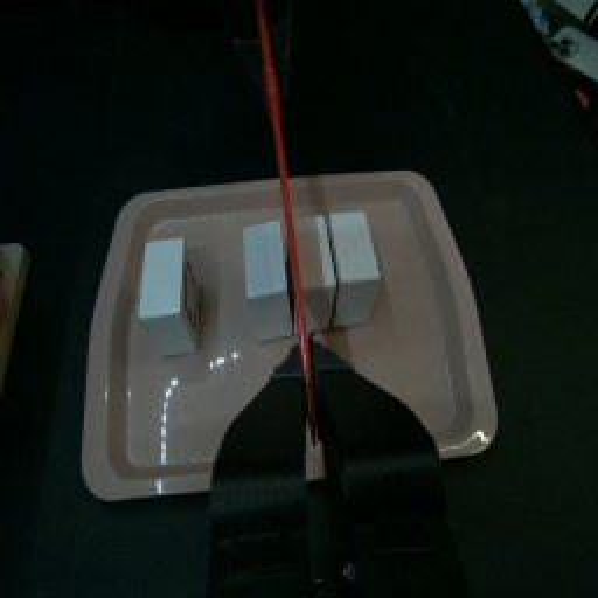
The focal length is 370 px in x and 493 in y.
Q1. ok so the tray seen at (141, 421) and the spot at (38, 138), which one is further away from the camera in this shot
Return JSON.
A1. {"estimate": "spot at (38, 138)"}

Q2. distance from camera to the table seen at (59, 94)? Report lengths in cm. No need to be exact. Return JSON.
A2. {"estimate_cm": 26}

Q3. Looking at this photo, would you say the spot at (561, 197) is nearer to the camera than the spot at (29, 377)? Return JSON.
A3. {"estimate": false}

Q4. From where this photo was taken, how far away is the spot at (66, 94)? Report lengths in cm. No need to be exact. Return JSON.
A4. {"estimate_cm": 26}

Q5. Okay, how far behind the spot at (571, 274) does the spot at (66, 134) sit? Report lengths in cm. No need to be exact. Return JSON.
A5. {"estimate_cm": 4}

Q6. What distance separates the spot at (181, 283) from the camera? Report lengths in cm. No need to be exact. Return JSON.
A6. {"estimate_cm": 16}

